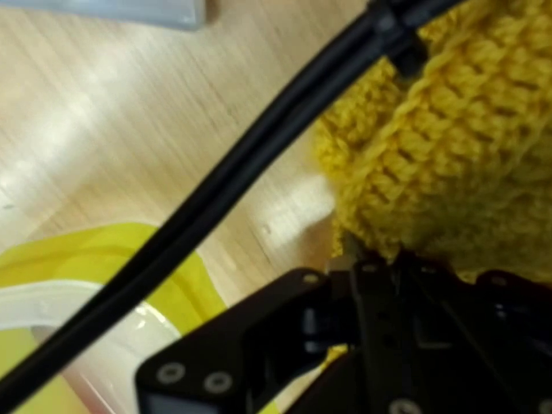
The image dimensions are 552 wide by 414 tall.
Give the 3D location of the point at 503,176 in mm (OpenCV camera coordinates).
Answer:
(72, -10, 129)

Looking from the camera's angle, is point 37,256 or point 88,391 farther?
point 88,391

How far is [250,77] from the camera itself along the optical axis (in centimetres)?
15.3

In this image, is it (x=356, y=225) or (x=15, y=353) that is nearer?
(x=356, y=225)

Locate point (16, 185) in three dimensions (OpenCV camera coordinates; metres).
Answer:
(-0.111, -0.009, 0.188)

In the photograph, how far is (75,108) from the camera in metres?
0.167

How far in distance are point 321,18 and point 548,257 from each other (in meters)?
0.114

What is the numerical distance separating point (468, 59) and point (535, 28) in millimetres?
19

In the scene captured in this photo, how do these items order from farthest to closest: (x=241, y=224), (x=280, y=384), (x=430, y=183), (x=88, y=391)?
(x=88, y=391) > (x=241, y=224) > (x=430, y=183) > (x=280, y=384)

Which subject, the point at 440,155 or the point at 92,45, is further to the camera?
the point at 92,45

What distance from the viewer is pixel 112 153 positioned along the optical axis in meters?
0.175

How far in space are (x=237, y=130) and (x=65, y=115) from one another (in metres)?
0.067

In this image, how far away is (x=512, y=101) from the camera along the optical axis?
0.398ft

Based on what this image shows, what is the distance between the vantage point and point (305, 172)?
170 mm

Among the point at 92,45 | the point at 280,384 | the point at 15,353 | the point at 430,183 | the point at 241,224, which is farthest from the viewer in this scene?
the point at 15,353

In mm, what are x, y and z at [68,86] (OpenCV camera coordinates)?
(-77, -45, 163)

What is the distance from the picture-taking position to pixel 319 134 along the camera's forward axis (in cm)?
15.7

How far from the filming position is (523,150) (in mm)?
125

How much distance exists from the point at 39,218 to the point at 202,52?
0.357 ft

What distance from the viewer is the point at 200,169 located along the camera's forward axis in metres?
0.175

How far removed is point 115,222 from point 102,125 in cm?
4.5

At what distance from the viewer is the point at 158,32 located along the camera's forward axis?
0.491 ft
